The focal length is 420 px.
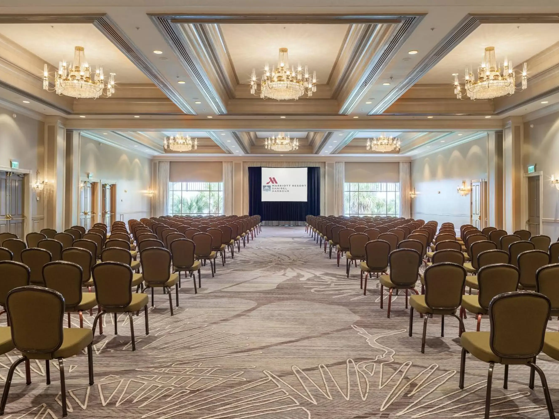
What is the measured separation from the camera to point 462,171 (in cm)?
1654

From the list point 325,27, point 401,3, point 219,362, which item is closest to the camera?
point 219,362

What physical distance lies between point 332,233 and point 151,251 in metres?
6.16

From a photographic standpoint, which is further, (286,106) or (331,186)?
(331,186)

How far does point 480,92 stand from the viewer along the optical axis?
7.80 metres

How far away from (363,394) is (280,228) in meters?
21.0

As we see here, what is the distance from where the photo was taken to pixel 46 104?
10779 millimetres

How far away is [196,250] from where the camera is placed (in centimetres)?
798

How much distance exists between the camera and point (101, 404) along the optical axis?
298 centimetres

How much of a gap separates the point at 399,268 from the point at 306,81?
5.24 meters

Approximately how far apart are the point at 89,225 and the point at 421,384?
15.0m

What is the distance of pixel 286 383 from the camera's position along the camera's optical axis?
330 centimetres

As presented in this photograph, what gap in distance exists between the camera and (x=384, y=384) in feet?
10.8

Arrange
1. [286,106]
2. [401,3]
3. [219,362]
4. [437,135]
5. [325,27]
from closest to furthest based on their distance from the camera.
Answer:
[219,362] < [401,3] < [325,27] < [286,106] < [437,135]

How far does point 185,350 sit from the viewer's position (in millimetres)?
4076

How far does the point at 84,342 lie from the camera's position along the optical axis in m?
3.15

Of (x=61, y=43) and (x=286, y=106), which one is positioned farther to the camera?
(x=286, y=106)

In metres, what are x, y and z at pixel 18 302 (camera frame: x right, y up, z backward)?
(-1.73, -0.62, -2.80)

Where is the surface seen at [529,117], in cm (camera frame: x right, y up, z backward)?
(698, 258, -1158)

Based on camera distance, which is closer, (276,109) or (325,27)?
(325,27)

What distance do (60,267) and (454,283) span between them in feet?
12.2

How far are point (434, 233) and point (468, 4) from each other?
20.7 feet

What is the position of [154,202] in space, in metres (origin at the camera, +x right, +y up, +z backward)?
(-7.09, 0.42, -23.88)
